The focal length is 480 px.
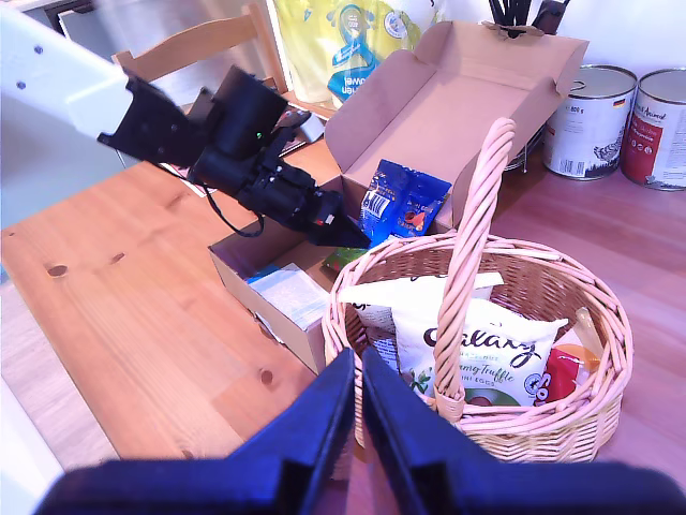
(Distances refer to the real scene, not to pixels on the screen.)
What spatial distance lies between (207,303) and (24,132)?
1.447 metres

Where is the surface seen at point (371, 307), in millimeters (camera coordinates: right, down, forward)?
(15, 34, 353)

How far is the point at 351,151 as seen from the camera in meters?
0.631

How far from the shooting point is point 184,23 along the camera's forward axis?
148.9 cm

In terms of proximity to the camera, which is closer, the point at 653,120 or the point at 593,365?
the point at 593,365

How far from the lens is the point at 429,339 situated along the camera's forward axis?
1.104 feet

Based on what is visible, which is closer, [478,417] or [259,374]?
[478,417]

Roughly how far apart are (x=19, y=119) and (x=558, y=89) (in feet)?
5.560

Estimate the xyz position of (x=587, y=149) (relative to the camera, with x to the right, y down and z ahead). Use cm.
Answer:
(29.5, -13.7, 60.6)

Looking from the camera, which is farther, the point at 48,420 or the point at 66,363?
the point at 48,420

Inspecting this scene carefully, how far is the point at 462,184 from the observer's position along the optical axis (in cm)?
49.5

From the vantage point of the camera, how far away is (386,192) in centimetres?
52.7

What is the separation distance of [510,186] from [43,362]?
1419 mm

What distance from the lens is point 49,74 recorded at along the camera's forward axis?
0.351 meters

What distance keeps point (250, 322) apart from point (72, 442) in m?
0.961

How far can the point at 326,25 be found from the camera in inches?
31.39

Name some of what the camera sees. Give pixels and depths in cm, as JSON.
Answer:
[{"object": "chair", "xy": [205, 48], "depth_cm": 94.2}, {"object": "red-orange bag", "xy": [563, 376], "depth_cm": 34.1}, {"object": "white-and-green bag", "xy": [284, 295], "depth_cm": 54.6}, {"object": "cardboard box", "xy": [450, 97], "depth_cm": 59.9}, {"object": "pale bag", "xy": [375, 306], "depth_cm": 35.1}, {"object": "woven basket", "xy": [611, 311], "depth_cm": 32.7}]

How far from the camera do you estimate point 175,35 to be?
35.11 inches
